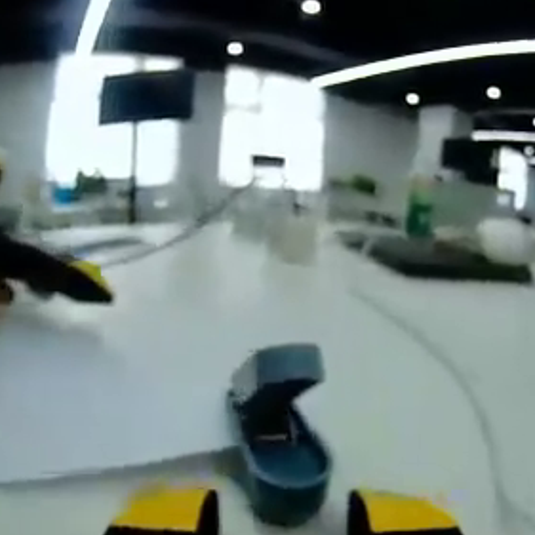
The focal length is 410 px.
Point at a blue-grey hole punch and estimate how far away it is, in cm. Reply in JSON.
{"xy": [284, 455], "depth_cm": 13.0}
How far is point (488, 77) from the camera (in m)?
4.13
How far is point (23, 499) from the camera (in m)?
0.12
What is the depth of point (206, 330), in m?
0.30
